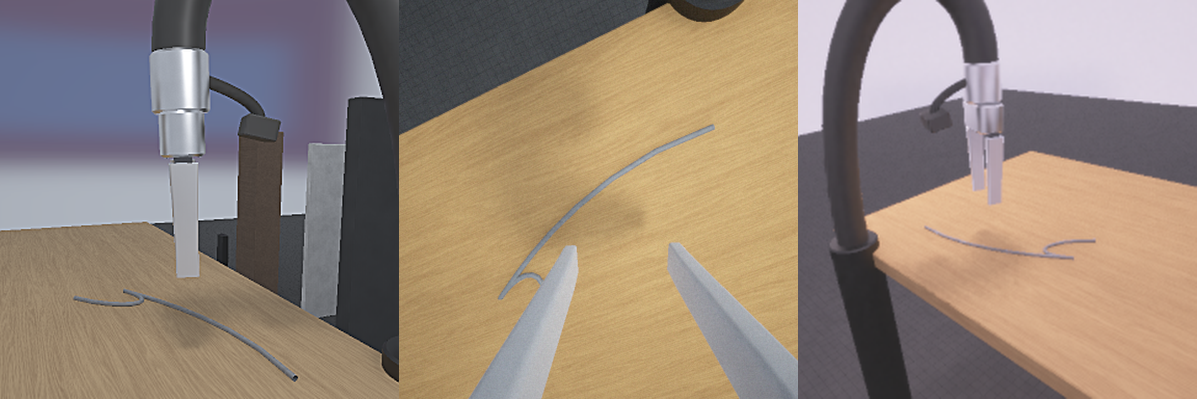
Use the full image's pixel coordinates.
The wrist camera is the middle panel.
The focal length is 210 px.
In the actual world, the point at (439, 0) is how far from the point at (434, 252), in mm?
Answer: Roughly 1116 millimetres.
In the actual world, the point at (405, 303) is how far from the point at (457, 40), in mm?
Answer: Roughly 1035 millimetres.
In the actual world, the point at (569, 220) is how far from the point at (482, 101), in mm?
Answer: Roughly 153 millimetres.
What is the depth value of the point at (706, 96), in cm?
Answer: Roughly 20.5 centimetres.
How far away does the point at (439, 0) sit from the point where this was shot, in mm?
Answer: Roughly 845 millimetres.
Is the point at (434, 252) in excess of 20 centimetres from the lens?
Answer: Yes.
